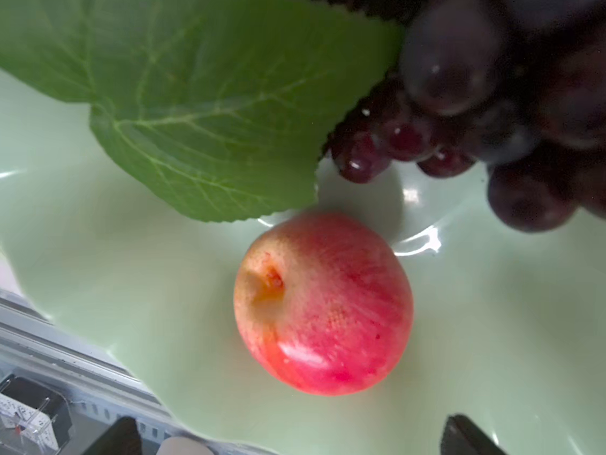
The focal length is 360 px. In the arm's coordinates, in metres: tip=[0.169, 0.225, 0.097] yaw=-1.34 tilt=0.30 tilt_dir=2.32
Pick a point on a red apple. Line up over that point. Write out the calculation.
Red apple: at (323, 301)
Going straight down, the gripper lands at: (304, 366)
Gap right in the picture ≈ 0.004 m
Gap up in the picture ≈ 0.018 m
Picture right, in the arm's axes = (cos(yaw), sin(yaw)) = (cos(-1.34), sin(-1.34)) = (0.229, -0.973)
Picture up, in the arm's axes = (-sin(yaw), cos(yaw)) = (0.973, 0.229)
Move = gap right × picture right + gap up × picture up = 0.004 × (0.229, -0.973) + 0.018 × (0.973, 0.229) = (0.018, 0.000) m
Goal = tip + move = (0.169, 0.225) + (0.018, 0.000) = (0.187, 0.225) m
Distance to move = √(0.018² + 0.000²) = 0.018 m
Lined up to begin with (within 0.02 m)? 0.018 < 0.02, so yes
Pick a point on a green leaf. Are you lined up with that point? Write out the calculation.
Green leaf: at (165, 74)
Going straight down, the gripper lands at: (304, 366)
Gap right in the picture ≈ -0.028 m
Gap up in the picture ≈ 0.078 m
Picture right, in the arm's axes = (cos(yaw), sin(yaw)) = (cos(-1.34), sin(-1.34)) = (0.229, -0.973)
Picture up, in the arm's axes = (-sin(yaw), cos(yaw)) = (0.973, 0.229)
Move = gap right × picture right + gap up × picture up = -0.028 × (0.229, -0.973) + 0.078 × (0.973, 0.229) = (0.069, 0.045) m
Goal = tip + move = (0.169, 0.225) + (0.069, 0.045) = (0.238, 0.270) m
Distance to move = √(0.069² + 0.045²) = 0.082 m
Lined up (within 0.02 m)? 0.082 ≥ 0.02, so no
